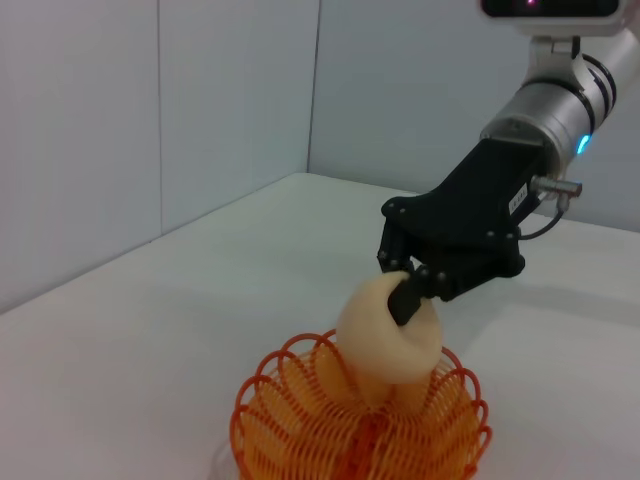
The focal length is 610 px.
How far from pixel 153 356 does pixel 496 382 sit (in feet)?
0.886

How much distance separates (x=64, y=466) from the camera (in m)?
0.364

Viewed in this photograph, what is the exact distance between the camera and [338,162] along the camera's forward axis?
100.6 cm

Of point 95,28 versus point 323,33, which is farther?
point 323,33

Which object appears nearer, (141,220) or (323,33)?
(141,220)

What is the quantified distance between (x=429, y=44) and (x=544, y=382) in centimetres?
56.9

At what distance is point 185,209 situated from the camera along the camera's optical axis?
28.21 inches

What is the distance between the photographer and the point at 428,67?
2.972ft

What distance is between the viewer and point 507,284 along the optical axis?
65.9cm

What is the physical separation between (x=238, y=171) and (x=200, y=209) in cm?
9.1

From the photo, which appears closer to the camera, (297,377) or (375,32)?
(297,377)

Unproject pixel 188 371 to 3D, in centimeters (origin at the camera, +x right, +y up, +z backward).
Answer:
(-9.4, -9.7, -46.1)

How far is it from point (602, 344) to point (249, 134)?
0.492 meters

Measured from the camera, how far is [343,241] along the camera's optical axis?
0.733m

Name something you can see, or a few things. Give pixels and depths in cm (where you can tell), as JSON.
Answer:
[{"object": "pastry", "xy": [385, 335]}, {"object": "basket", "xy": [301, 421], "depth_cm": 37.7}]

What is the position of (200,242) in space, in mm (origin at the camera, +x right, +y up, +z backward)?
(-128, 0, -690)

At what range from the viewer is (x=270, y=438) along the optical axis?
35.9cm

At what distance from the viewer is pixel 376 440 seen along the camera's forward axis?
0.371 m
